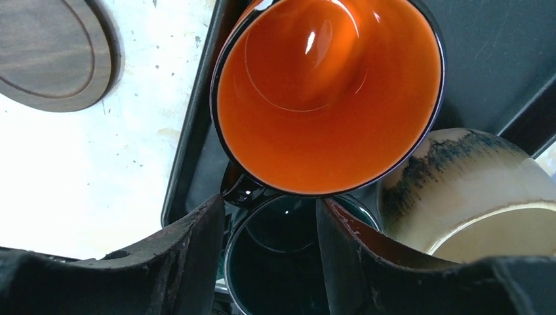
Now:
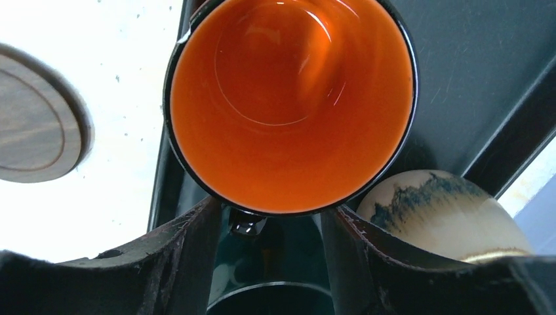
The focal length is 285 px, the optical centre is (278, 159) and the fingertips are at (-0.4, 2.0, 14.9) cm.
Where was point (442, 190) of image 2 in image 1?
[482, 143]
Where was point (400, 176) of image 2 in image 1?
[436, 132]
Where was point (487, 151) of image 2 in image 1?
[522, 116]
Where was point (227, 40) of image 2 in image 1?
out of view
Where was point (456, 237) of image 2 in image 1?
[499, 187]
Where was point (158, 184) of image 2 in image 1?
[185, 137]
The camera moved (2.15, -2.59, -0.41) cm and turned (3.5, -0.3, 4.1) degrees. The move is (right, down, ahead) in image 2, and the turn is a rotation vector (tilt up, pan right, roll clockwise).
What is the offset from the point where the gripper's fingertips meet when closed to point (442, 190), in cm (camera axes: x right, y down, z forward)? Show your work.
Match in image 1: (482, 143)
Lens distortion: small
Corrected for the turn = (482, 143) rotated by (-3.5, 0.3, -4.1) degrees = (483, 146)
Parallax in y = 146 - 190 = -44 px
Pixels from centre = 146 - 159 = -13 px
Depth = (focal length * move down - pixels from centre * move ahead) / parallax = (285 * (-2.59) - (-13) * (-0.41)) / (-44) = (-738.15 - 5.33) / (-44) = -743.48 / (-44) = 16.9 cm
Right of the camera = (x - centre x) * depth / focal length = (442 - 278) * 16.9 / 285 = 9.7 cm
Down from the camera = (y - centre y) * depth / focal length = (190 - 159) * 16.9 / 285 = 1.8 cm
From the fingertips = (right, down, depth) - fingertips = (9.7, 1.8, 16.9) - (-0.4, 2.0, 14.9) = (10.1, -0.2, 2.0) cm
Is that point where the fingertips would close? no
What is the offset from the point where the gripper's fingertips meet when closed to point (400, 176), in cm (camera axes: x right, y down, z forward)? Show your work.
Match in image 1: (436, 132)
Lens distortion: small
Corrected for the turn = (436, 132) rotated by (-3.5, 0.3, -4.1) degrees = (435, 138)
Parallax in y = 138 - 176 = -38 px
Pixels from centre = 138 - 159 = -21 px
Depth = (focal length * move down - pixels from centre * move ahead) / parallax = (285 * (-2.59) - (-21) * (-0.41)) / (-38) = (-738.15 - 8.61) / (-38) = -746.76 / (-38) = 19.7 cm
Right of the camera = (x - centre x) * depth / focal length = (400 - 278) * 19.7 / 285 = 8.4 cm
Down from the camera = (y - centre y) * depth / focal length = (176 - 159) * 19.7 / 285 = 1.2 cm
From the fingertips = (right, down, depth) - fingertips = (8.4, 1.2, 19.7) - (-0.4, 2.0, 14.9) = (8.8, -0.8, 4.8) cm
Is that point where the fingertips would close? no
